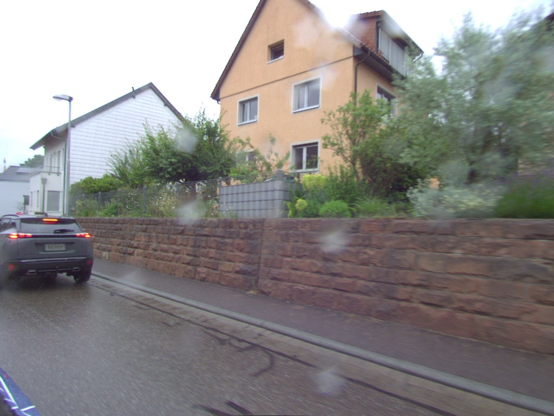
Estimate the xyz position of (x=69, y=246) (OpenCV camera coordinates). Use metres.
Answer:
(-4.15, 0.75, 6.86)

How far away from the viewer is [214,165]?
42.2 feet

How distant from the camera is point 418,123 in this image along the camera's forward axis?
6619mm

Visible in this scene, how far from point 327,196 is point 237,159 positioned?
22.5 ft

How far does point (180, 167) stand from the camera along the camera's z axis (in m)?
12.4

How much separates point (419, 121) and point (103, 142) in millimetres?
23830

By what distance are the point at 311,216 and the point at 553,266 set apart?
167 inches

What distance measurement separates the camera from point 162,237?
9353 millimetres

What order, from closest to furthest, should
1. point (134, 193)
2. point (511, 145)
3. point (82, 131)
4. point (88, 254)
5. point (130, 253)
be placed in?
point (511, 145) → point (88, 254) → point (130, 253) → point (134, 193) → point (82, 131)

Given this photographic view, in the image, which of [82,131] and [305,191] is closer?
[305,191]

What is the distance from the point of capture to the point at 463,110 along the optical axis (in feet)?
17.3

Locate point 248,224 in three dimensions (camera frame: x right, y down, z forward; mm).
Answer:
(-583, 327, 7144)

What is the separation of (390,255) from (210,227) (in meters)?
4.32

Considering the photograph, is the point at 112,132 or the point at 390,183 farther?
the point at 112,132

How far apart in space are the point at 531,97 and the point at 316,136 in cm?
1090

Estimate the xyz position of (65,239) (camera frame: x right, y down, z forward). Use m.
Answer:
(-4.17, 0.60, 6.78)

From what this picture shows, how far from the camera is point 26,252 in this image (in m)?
6.37

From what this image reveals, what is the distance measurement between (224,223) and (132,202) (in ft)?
23.0

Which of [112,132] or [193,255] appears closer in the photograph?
[193,255]

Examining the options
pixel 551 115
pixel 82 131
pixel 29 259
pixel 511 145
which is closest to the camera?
pixel 551 115

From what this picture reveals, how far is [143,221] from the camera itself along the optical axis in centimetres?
1018

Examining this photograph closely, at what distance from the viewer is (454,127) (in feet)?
19.4

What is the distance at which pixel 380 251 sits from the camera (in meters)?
5.14
